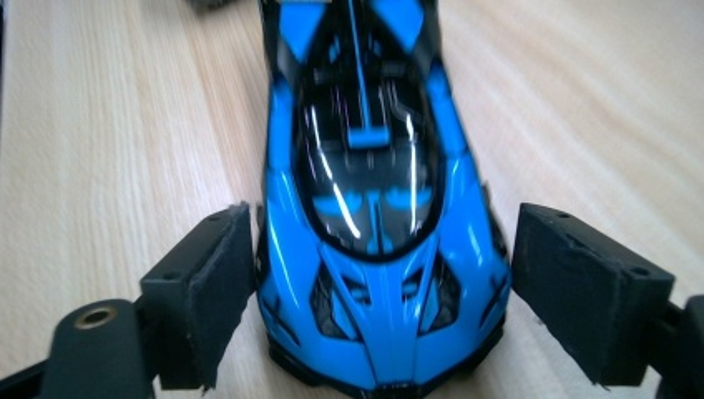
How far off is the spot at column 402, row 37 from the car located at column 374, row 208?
Best guess: 49 mm.
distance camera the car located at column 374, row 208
Around 84 mm.
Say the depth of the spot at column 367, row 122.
It's 91 mm away.
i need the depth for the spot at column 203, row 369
It's roughly 63 mm from the lens.
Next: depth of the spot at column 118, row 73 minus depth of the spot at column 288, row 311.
The spot at column 118, row 73 sits 84 mm further back.
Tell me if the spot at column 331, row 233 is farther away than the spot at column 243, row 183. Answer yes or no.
No.
